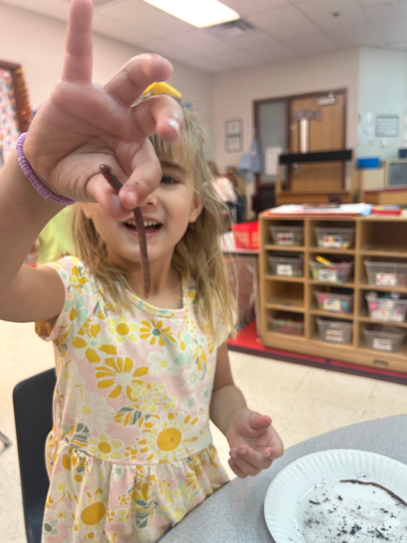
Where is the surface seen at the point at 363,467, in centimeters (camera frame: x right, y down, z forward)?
(26, 32, 66)

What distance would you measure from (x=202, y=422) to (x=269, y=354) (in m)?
1.86

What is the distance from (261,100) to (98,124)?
5.80 meters

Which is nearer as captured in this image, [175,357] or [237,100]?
[175,357]

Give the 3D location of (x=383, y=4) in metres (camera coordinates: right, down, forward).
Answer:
(1.61, -2.38, 3.57)

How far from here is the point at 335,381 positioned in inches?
89.4

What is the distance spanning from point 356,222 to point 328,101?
11.6 ft

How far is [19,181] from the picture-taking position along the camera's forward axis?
1.40ft

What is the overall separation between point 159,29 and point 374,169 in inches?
113

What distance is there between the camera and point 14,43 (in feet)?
10.4

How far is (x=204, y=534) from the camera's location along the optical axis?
1.80ft

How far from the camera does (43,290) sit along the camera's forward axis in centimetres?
59

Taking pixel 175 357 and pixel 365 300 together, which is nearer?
pixel 175 357

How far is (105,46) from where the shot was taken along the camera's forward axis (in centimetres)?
403

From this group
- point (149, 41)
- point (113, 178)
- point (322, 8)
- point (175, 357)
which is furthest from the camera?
point (149, 41)

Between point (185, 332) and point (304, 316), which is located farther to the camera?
point (304, 316)

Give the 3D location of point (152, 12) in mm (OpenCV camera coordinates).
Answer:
(-449, -2278, 3521)

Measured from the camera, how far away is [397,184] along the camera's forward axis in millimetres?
4668

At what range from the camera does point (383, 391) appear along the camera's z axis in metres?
2.14

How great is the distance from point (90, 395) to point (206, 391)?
0.25 metres

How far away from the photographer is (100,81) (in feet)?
12.6

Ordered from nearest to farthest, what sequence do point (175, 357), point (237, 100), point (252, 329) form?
point (175, 357) < point (252, 329) < point (237, 100)

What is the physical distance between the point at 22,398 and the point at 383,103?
544cm
